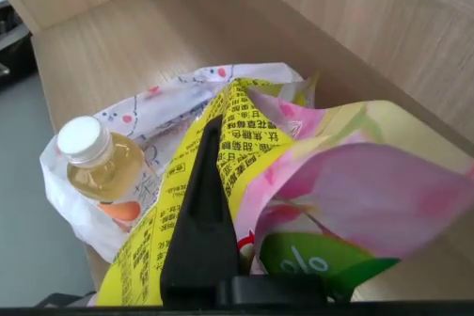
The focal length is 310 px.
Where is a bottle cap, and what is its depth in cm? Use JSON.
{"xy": [83, 136], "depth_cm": 24.2}
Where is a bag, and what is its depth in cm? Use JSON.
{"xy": [151, 118], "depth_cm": 42.5}
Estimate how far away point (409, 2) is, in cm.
36.0
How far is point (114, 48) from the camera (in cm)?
59.9
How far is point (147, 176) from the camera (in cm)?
30.0
